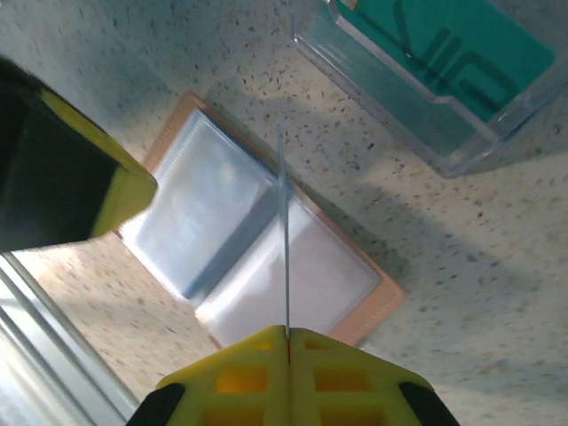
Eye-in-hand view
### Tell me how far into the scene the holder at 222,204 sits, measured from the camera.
0.186 m

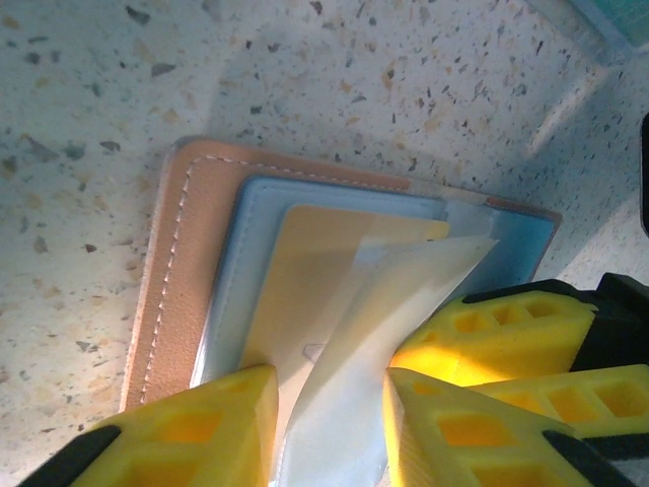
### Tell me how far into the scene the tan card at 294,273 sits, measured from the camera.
0.087 m

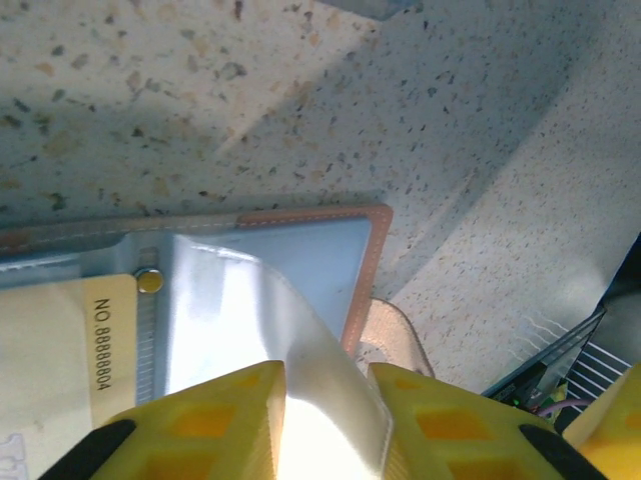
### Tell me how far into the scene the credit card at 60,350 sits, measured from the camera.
0.077 m

